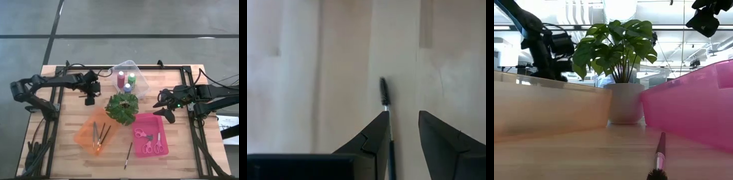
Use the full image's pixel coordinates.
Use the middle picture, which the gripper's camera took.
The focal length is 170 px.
how much to move the arm left or right and up or down so it lines up with the thin brush at pixel 384,92
In cm, please. Number only. Use signs: + is right and up. Answer: [-1.4, 0.0]
what is distance of the thin brush at pixel 384,92 to the camera
In cm, please. Number only. Answer: 14.9
